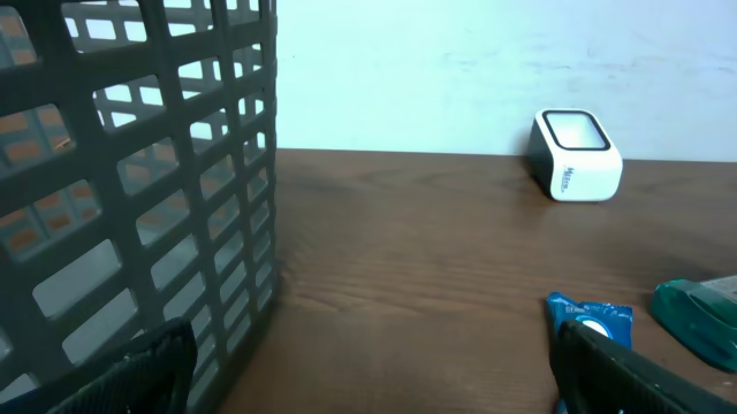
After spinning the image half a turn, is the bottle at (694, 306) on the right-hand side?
no

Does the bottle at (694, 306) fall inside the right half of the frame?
yes

